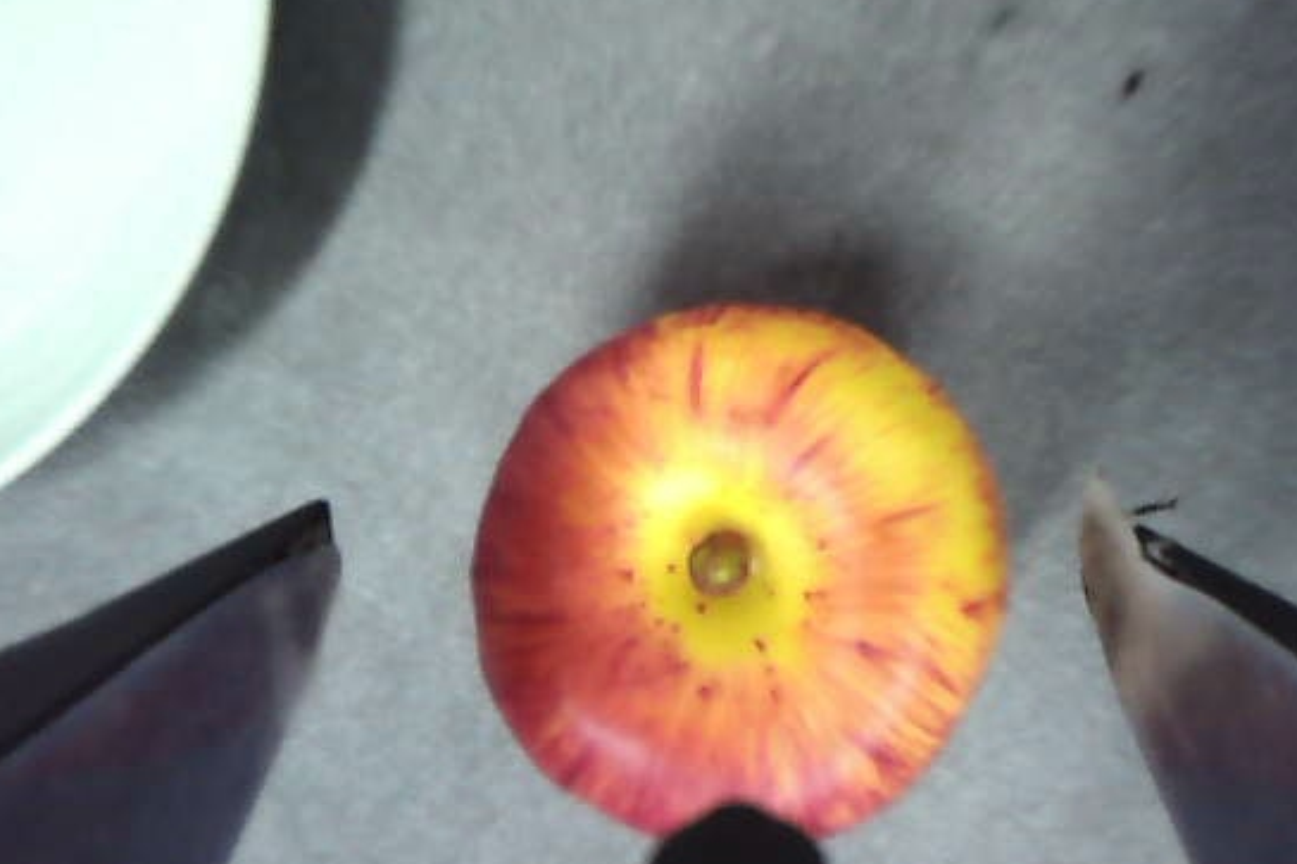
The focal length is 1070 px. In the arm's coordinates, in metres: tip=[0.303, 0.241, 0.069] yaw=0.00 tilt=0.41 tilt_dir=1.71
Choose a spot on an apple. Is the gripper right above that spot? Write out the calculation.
Apple: at (741, 560)
Where the gripper would land: (719, 532)
Gap right in the picture ≈ 0.003 m
Gap up in the picture ≈ -0.003 m
Picture right, in the arm's axes = (cos(yaw), sin(yaw)) = (cos(0.00), sin(0.00)) = (1.000, 0.000)
Picture up, in the arm's axes = (-sin(yaw), cos(yaw)) = (0.000, 1.000)
Move = gap right * picture right + gap up * picture up = 0.003 * (1.000, 0.000) + (-0.003) * (0.000, 1.000) = (0.003, -0.003) m
New position = tip + move = (0.303, 0.241) + (0.003, -0.003) = (0.306, 0.238) m
Distance to move = sqrt(0.003^2 + (-0.003)^2) = 0.004 m
Lined up (within 0.02 m)? 0.004 < 0.02, so yes
